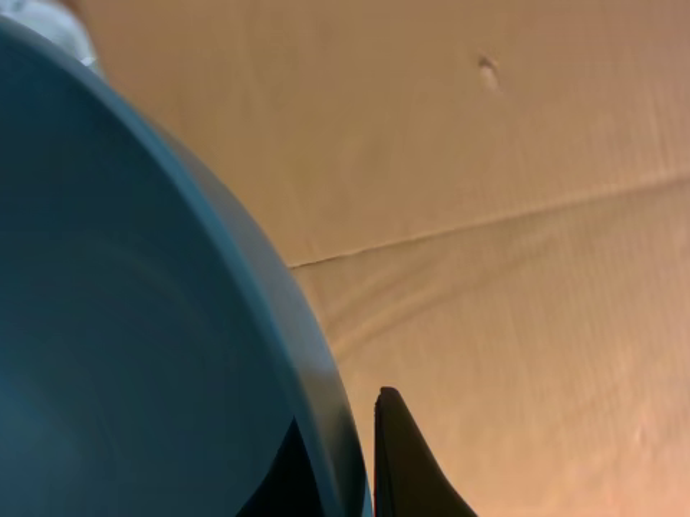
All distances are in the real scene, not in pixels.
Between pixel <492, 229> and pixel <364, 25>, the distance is 19.3 cm.
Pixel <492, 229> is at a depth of 37.4 cm.
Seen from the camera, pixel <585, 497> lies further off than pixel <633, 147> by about 9.2 cm.
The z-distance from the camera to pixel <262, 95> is 42.3 cm.
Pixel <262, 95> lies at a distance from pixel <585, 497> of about 46.5 cm.
